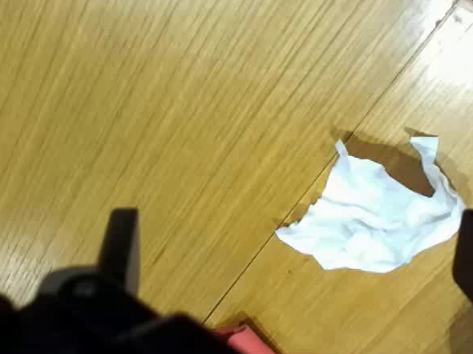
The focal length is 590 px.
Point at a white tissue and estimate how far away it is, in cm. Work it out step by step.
Location: (371, 222)
Endpoints: (307, 209), (463, 201)
Apparent size = √((463 - 307)² + (209 - 201)²) = 156 px
True size ≈ 13.3 cm
Distance from the camera = focal length · true size / apparent size = 590 · 13.3 / 156 = 50.3 cm
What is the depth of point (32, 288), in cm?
66.2
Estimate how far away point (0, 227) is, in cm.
63.5
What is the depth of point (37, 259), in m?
0.64
